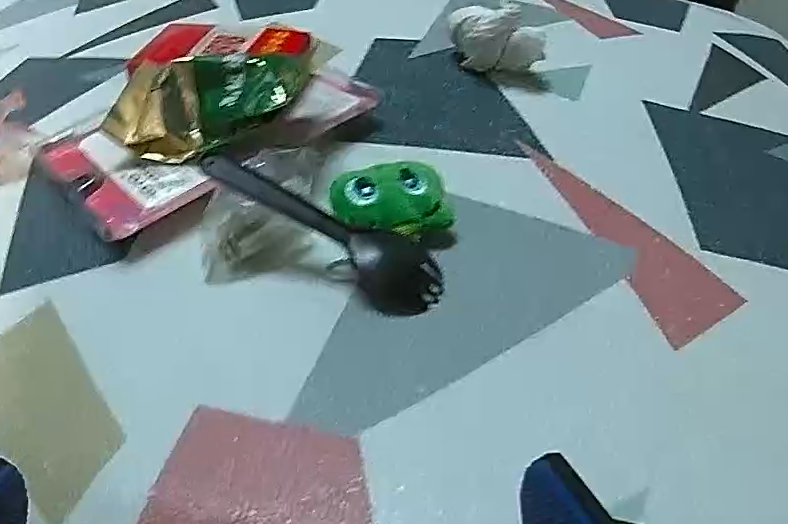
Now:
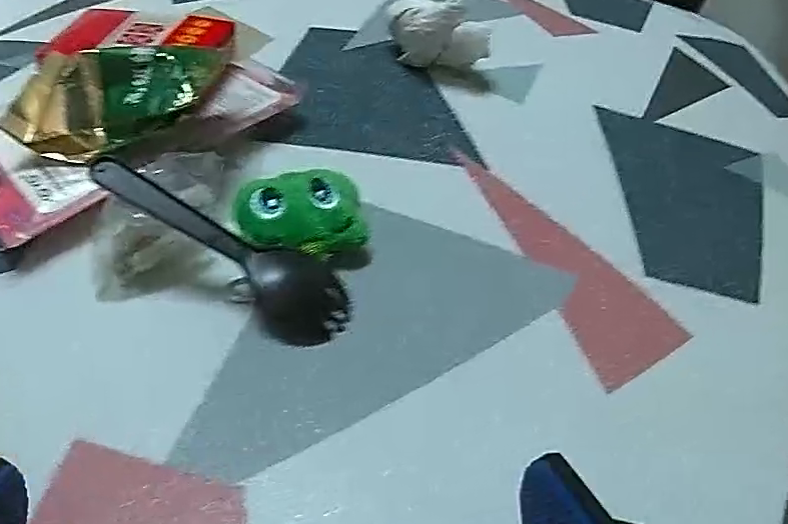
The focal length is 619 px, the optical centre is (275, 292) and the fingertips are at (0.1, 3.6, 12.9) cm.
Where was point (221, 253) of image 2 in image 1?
[326, 235]
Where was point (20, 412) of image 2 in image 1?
[139, 387]
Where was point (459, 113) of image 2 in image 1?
[520, 111]
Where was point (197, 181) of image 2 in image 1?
[295, 174]
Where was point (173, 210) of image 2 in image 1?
[279, 198]
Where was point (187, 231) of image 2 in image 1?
[295, 216]
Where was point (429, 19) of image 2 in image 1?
[489, 26]
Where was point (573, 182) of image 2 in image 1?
[629, 169]
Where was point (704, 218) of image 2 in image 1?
[750, 197]
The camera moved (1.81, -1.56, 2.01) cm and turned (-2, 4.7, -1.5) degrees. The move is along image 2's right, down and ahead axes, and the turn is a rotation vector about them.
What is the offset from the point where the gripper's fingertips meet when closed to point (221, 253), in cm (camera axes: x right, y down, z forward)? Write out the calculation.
Match in image 1: (326, 235)
Lens distortion: small
Corrected for the turn = (326, 235) rotated by (2, -4.7, 1.5) degrees = (277, 214)
Parallax in x = 277 - 221 = 56 px
Pixels from centre = 277 - 275 = 2 px
Depth = (focal length * move right - pixels from centre * move ahead) / parallax = (619 * 1.81 - 2 * 2.01) / 56 = (1120.39 - 4.02) / 56 = 1116.37 / 56 = 19.9 cm
Right of the camera = (x - centre x) * depth / focal length = (221 - 275) * 19.9 / 619 = -1.7 cm
Down from the camera = (y - centre y) * depth / focal length = (253 - 292) * 19.9 / 619 = -1.3 cm
Offset = (right, down, depth) - fingertips = (-1.7, -1.3, 19.9) - (0.1, 3.6, 12.9) = (-1.8, -4.9, 7.0) cm
Between the fingers? no
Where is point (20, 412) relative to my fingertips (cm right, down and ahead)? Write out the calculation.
Match in image 1: (139, 387)
Lens distortion: too large to triangulate
Depth by eye ~ 18.8 cm
Right of the camera ~ -8.4 cm
Down from the camera ~ 3.9 cm
Offset = (right, down, depth) - fingertips = (-8.4, 3.9, 18.8) - (0.1, 3.6, 12.9) = (-8.5, 0.3, 5.9) cm
Between the fingers? no
